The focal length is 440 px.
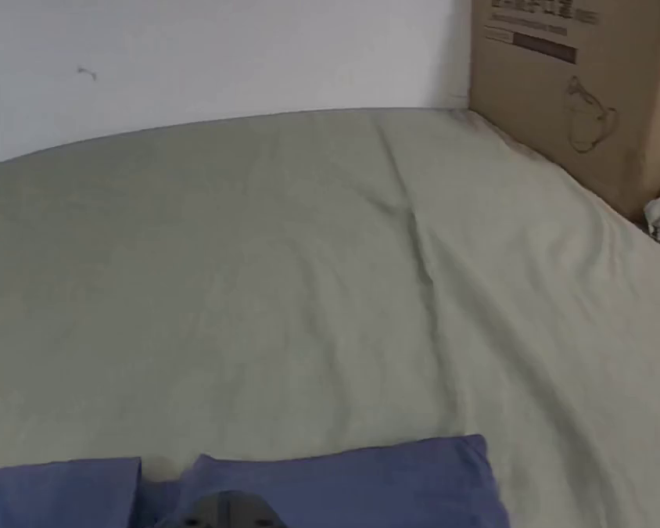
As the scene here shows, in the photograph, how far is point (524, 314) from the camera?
0.41 meters

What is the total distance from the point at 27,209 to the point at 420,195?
0.62 metres

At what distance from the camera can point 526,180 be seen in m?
0.70

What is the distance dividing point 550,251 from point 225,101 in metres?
0.78

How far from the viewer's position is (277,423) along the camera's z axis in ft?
0.97

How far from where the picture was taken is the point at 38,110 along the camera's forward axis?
0.88 m

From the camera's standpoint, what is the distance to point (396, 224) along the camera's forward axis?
54.1 cm

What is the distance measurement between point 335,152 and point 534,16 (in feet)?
1.69

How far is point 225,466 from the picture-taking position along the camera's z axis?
257 millimetres

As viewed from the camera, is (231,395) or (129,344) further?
(129,344)

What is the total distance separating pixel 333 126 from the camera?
2.969ft

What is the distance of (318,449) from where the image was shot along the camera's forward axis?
281 millimetres

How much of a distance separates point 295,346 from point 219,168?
0.44 metres

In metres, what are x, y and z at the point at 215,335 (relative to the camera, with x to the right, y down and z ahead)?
(-0.098, 0.062, 0.370)

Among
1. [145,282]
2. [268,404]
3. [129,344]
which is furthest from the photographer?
[145,282]

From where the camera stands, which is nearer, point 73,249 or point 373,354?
point 373,354

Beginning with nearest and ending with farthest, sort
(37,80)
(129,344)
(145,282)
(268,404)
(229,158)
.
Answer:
(268,404), (129,344), (145,282), (229,158), (37,80)

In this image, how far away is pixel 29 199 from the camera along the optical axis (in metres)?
0.65

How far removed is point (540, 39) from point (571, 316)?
63.7cm

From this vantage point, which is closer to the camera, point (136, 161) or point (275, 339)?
point (275, 339)

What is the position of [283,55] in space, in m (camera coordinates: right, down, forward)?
(-0.088, -0.481, 0.960)

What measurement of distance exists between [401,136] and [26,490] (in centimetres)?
82.3

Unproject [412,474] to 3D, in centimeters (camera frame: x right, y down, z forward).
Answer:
(5.5, 12.5, 25.0)
